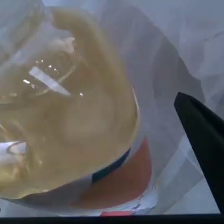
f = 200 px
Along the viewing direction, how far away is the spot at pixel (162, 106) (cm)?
19.1
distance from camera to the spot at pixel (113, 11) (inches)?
6.5
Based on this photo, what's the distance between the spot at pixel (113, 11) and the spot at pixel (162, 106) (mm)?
91
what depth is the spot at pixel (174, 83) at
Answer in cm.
19.6
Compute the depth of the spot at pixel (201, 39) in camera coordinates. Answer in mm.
177
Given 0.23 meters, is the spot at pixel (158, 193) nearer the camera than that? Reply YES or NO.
YES.
